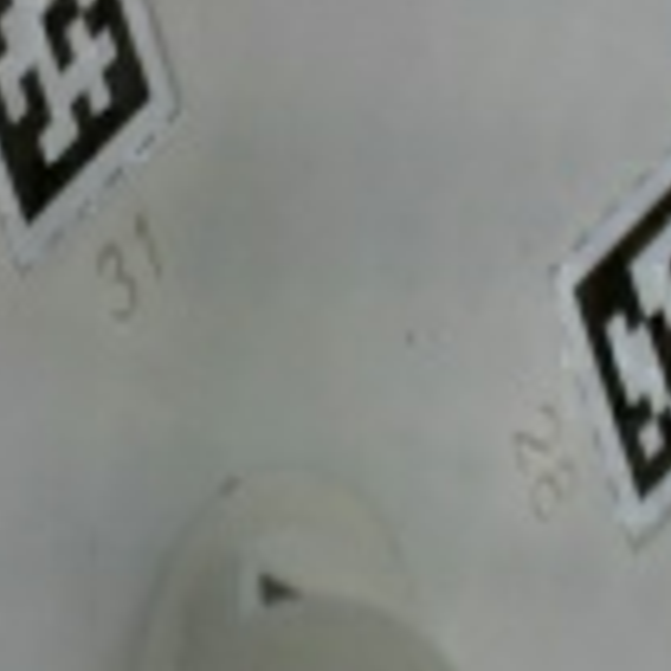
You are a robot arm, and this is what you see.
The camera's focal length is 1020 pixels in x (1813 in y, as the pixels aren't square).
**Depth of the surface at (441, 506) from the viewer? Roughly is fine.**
146 mm.

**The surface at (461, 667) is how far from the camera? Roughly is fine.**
147 mm.

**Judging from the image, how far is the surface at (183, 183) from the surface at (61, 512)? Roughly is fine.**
31 mm.

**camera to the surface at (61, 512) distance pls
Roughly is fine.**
141 mm.

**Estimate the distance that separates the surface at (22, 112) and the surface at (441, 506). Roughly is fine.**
66 mm.

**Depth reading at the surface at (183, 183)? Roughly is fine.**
140 mm.

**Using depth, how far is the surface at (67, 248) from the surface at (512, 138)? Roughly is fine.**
62 mm.

